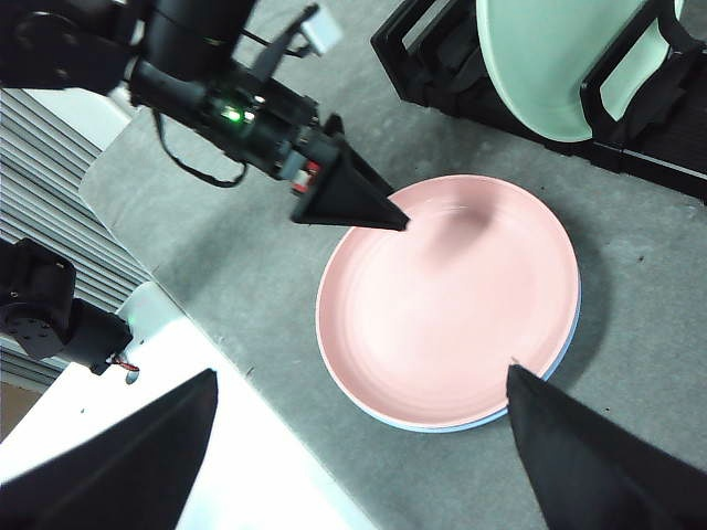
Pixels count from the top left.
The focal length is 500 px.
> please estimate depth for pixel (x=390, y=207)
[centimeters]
35.7 cm
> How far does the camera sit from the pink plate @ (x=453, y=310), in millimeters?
383 mm
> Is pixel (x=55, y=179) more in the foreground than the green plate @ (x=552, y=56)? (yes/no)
no
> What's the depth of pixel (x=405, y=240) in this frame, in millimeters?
433 mm
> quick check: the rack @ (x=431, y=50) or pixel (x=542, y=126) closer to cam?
pixel (x=542, y=126)
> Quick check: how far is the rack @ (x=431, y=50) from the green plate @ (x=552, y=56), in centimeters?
13.3 cm
